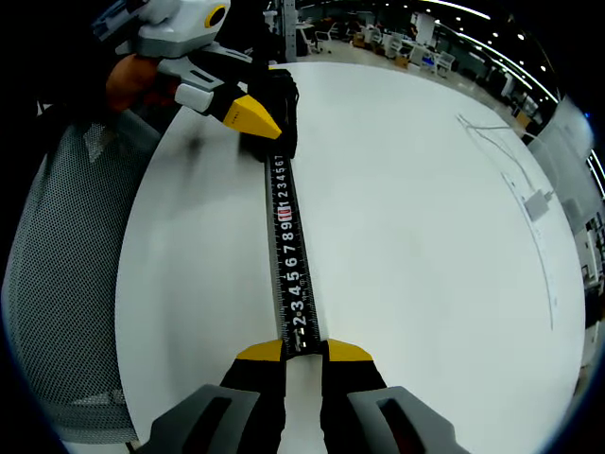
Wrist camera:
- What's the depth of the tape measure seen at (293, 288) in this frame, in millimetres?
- 118 millimetres.
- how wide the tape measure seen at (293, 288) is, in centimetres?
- 2.3 centimetres.
